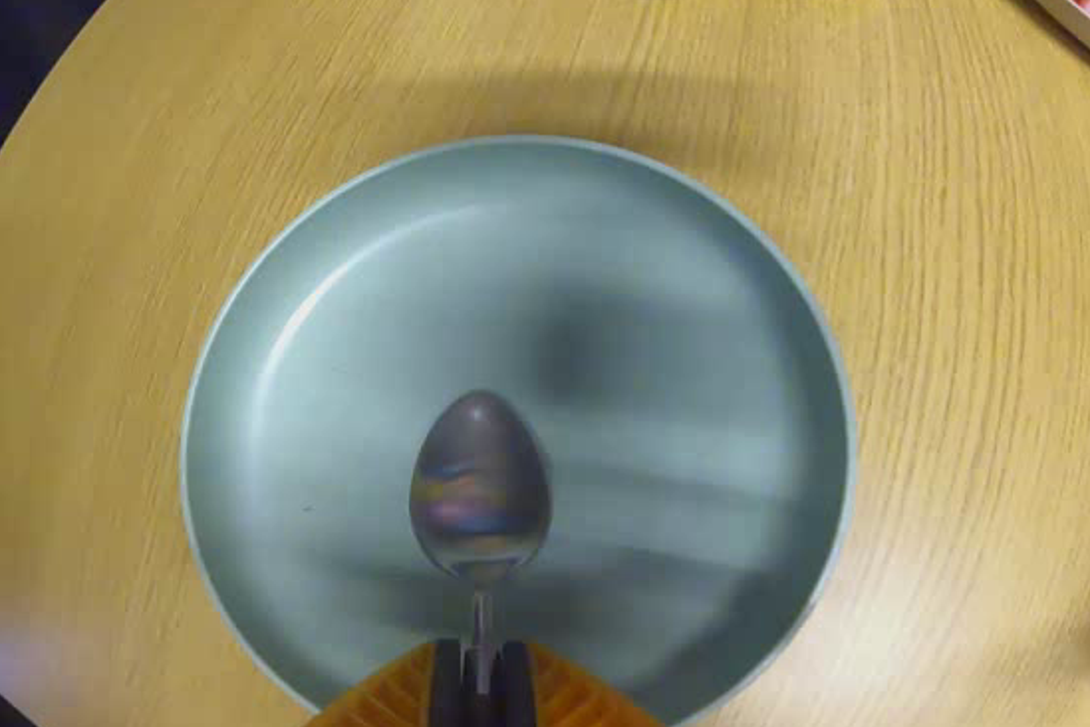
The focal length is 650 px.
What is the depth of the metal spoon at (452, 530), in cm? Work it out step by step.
Real size ≈ 3.1 cm
Edge pixels: (409, 514), (530, 559)
Size in the image = √((530 - 409)² + (559 - 514)²) = 129 px
Depth = focal length × real size / size in the image = 650 × 3.1 / 129 = 15.6 cm
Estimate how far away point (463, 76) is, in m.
0.242
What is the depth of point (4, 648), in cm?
25.1
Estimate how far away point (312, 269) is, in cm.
21.0
